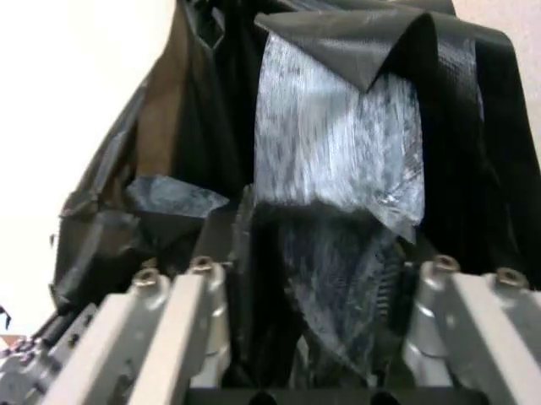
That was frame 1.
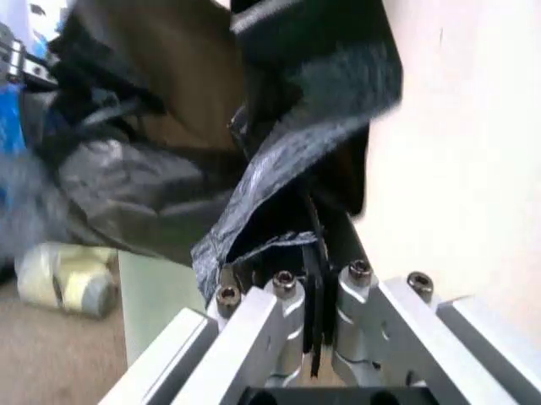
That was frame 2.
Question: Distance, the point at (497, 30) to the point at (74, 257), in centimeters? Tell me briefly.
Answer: Best guess: 76.9 centimetres.

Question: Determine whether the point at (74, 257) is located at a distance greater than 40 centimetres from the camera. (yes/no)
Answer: Yes

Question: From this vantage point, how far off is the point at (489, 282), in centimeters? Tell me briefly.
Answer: The point at (489, 282) sits about 41.7 centimetres away.

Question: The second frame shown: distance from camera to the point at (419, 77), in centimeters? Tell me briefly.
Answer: 42.0 centimetres from the camera.

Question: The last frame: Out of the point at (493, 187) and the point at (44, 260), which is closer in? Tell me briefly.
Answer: The nearer one is the point at (493, 187).

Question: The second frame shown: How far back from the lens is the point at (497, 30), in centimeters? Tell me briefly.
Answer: It's 37.3 centimetres away.

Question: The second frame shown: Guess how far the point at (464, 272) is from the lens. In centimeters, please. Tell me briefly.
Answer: I'd say 43.0 centimetres.

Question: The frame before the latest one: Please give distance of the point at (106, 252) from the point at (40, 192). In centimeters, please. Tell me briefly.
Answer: 27.6 centimetres

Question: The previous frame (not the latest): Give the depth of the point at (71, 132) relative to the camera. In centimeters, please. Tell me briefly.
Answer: About 30.6 centimetres.

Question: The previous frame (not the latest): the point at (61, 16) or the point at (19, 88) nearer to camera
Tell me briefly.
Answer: Closer: the point at (61, 16)

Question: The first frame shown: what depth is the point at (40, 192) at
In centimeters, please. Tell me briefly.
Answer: I'd say 35.2 centimetres.

